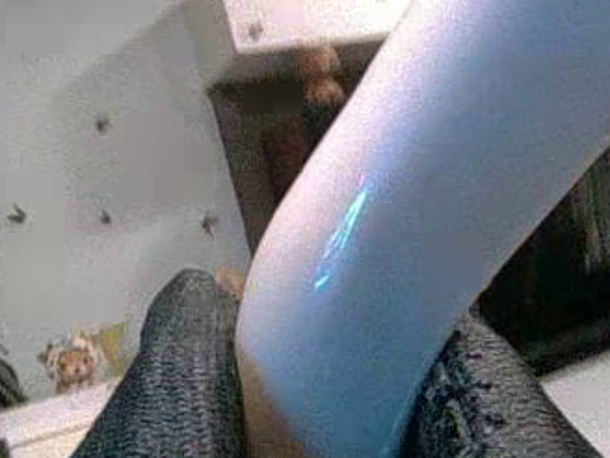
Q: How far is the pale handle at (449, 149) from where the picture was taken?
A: Roughly 7.1 centimetres.
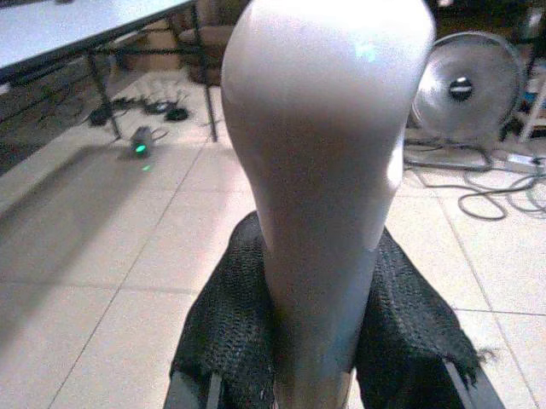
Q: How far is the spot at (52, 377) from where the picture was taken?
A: Roughly 81.3 centimetres.
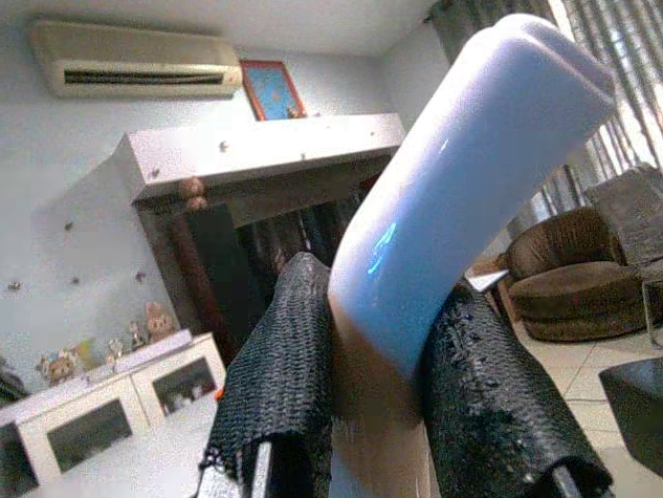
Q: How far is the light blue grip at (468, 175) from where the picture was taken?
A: Roughly 6.8 centimetres.
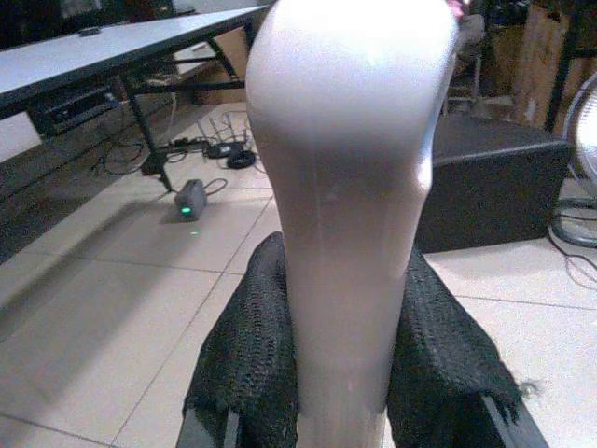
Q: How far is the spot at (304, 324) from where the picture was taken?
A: Roughly 6.4 centimetres.
